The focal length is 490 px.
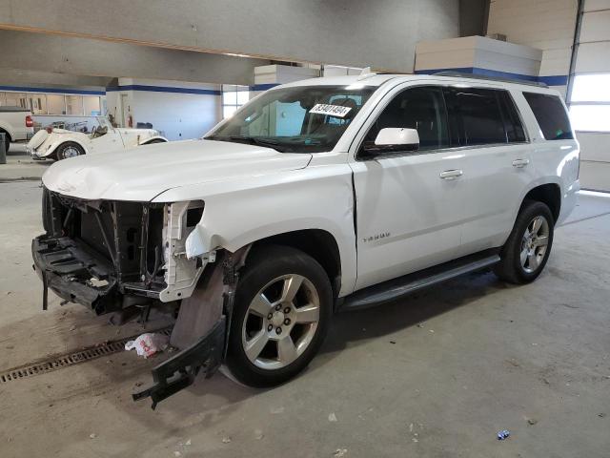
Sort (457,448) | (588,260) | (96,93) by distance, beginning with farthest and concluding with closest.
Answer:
(96,93)
(588,260)
(457,448)

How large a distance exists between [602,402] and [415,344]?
1.15m

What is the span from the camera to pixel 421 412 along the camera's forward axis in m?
2.70

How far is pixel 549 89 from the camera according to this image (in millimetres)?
4613

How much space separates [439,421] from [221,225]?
1552 mm

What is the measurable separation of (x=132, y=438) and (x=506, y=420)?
1955mm

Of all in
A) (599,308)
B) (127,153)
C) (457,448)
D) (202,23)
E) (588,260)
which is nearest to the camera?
(457,448)

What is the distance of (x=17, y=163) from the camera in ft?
48.6

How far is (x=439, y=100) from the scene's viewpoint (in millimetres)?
3590

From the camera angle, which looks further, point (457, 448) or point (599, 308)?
point (599, 308)

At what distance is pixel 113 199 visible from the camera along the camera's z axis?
2.43 metres

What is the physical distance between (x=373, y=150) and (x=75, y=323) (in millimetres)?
2541

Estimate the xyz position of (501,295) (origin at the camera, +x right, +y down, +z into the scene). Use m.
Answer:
(1.78, 0.60, 4.46)

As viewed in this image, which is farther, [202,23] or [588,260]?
[202,23]

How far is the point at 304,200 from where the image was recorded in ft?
8.87

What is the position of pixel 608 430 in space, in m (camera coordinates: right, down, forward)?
(1.59, 1.06, 2.58)

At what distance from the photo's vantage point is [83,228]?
321 centimetres

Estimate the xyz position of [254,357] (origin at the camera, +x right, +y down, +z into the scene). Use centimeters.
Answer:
(-28, 71, 274)

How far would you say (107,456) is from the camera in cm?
231

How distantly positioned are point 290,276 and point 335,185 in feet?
1.90

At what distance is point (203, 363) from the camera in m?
2.47

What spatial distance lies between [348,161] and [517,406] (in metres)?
1.70

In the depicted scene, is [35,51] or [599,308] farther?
[35,51]
